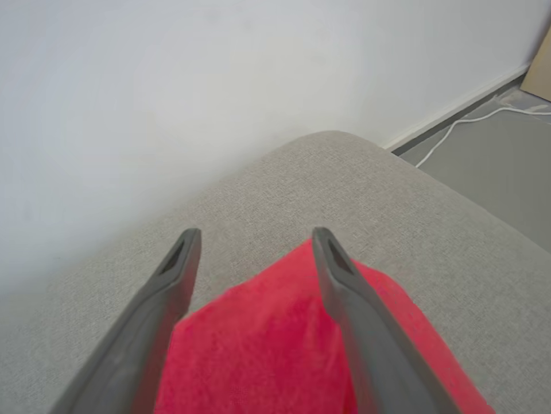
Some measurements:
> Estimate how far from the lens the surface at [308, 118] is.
496 mm
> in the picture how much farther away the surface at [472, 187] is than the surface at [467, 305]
469 mm
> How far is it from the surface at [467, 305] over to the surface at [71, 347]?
324 mm
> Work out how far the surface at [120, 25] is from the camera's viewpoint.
282 mm
